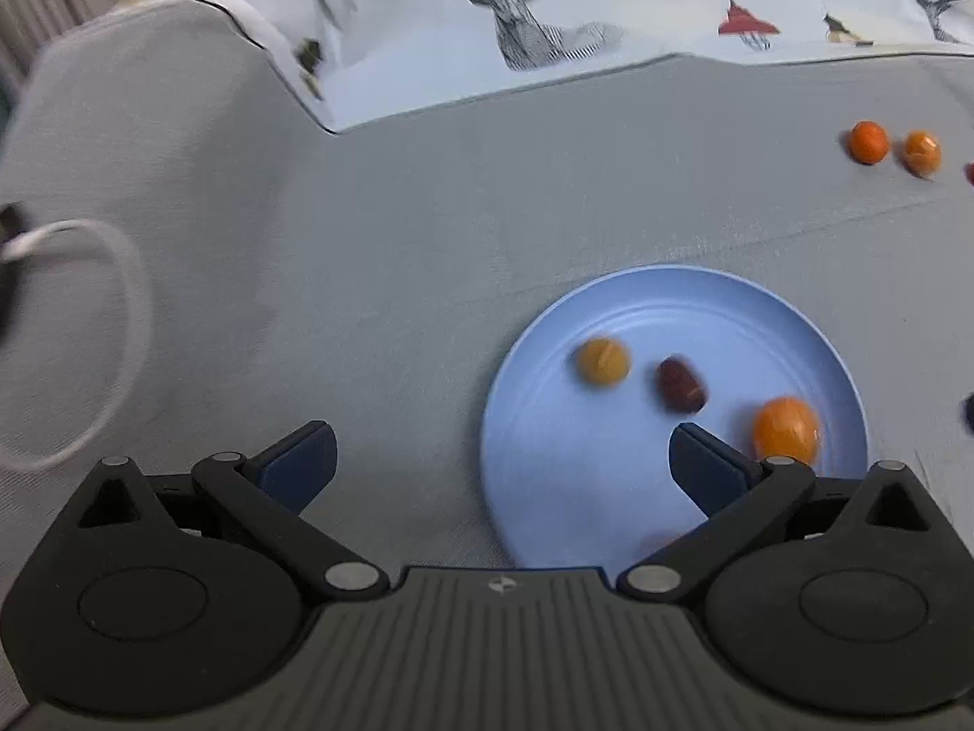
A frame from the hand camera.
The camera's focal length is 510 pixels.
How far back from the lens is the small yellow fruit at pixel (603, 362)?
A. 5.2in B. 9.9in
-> B
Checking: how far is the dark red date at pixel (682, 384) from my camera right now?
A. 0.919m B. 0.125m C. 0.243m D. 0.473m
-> C
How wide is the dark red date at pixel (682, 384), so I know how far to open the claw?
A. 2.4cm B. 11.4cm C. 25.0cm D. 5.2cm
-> A
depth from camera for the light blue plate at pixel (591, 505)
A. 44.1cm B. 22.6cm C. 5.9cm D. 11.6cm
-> B
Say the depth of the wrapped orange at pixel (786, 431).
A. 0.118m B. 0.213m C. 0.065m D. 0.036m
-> B
